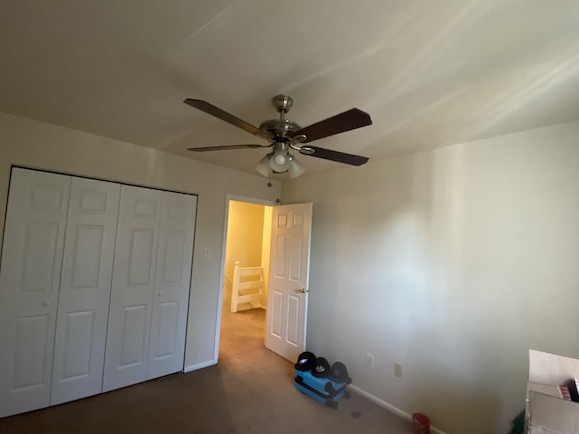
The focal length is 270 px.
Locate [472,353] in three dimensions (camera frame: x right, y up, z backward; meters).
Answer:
(1.45, -1.08, -2.01)

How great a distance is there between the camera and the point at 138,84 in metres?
1.69

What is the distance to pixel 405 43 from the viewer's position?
1.20 m

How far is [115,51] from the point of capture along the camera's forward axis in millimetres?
1405

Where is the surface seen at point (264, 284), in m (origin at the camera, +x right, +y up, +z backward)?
(-0.55, -1.53, -6.00)

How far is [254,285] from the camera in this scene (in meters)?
5.87

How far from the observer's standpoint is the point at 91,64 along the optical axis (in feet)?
5.02

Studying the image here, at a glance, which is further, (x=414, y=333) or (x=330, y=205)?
(x=330, y=205)

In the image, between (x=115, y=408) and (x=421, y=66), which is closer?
(x=421, y=66)

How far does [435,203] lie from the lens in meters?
2.34

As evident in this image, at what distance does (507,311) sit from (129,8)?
9.35 ft

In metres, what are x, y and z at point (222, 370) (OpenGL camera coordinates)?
(-0.78, -1.82, -3.13)

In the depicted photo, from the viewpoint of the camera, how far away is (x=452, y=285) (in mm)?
2182

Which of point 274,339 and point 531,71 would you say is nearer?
point 531,71

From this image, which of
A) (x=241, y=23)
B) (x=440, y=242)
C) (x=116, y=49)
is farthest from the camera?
(x=440, y=242)

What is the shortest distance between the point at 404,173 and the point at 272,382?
8.58 ft

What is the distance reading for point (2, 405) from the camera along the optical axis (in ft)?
7.20

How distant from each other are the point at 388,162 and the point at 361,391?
7.90ft

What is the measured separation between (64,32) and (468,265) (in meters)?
2.92

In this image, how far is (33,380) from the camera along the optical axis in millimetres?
2318

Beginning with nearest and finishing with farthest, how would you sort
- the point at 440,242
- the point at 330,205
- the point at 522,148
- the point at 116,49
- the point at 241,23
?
the point at 241,23
the point at 116,49
the point at 522,148
the point at 440,242
the point at 330,205

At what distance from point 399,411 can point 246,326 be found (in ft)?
9.52

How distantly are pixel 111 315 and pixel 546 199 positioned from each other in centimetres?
382
